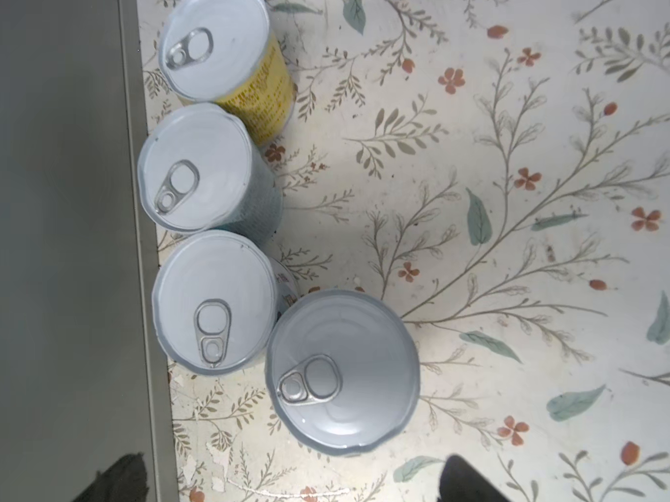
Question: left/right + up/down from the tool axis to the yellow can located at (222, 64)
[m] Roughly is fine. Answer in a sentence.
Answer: Go 0.04 m left and 0.11 m up.

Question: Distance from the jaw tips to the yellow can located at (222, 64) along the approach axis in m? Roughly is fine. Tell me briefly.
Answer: 0.17 m.

